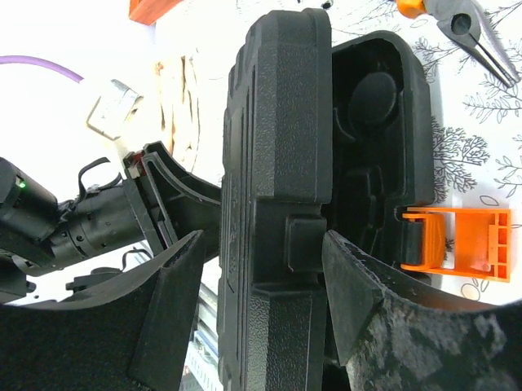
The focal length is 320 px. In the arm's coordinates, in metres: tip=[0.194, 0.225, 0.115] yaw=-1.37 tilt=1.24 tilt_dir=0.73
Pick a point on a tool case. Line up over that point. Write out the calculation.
Tool case: at (327, 150)
Spot straight below the gripper: (262, 239)
Error right in the picture ≈ 0.026 m
Error up in the picture ≈ 0.040 m
Picture right, in the arm's axes = (cos(yaw), sin(yaw)) = (cos(-1.37), sin(-1.37)) = (0.199, -0.980)
Picture up, in the arm's axes = (-sin(yaw), cos(yaw)) = (0.980, 0.199)
Move = error right × picture right + error up × picture up = 0.026 × (0.199, -0.980) + 0.040 × (0.980, 0.199) = (0.044, -0.018) m
Target = tip + move = (0.194, 0.225) + (0.044, -0.018) = (0.238, 0.207) m
Length of the move = √(0.044² + (-0.018)²) = 0.048 m
Lined up before the move (within 0.02 m)? 0.048 ≥ 0.02, so no
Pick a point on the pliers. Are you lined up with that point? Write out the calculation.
Pliers: at (462, 22)
Spot straight below the gripper: (262, 239)
Error right in the picture ≈ 0.049 m
Error up in the picture ≈ 0.117 m
Picture right, in the arm's axes = (cos(yaw), sin(yaw)) = (cos(-1.37), sin(-1.37)) = (0.199, -0.980)
Picture up, in the arm's axes = (-sin(yaw), cos(yaw)) = (0.980, 0.199)
Move = error right × picture right + error up × picture up = 0.049 × (0.199, -0.980) + 0.117 × (0.980, 0.199) = (0.124, -0.025) m
Target = tip + move = (0.194, 0.225) + (0.124, -0.025) = (0.318, 0.200) m
Length of the move = √(0.124² + (-0.025)²) = 0.126 m
Lined up (within 0.02 m)? 0.126 ≥ 0.02, so no
